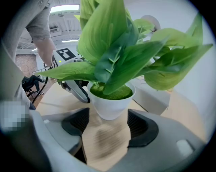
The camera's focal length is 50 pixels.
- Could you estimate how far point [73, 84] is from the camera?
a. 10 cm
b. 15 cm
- a.
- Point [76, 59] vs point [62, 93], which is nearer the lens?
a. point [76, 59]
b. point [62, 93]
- a.
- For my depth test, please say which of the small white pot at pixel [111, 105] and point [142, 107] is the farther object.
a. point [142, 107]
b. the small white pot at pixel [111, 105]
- a.
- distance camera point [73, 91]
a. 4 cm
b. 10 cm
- b.
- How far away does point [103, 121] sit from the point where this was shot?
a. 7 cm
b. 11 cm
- b.
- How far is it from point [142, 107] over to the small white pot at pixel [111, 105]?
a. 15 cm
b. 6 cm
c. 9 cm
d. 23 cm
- a.
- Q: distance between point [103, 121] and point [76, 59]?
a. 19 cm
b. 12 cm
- a.
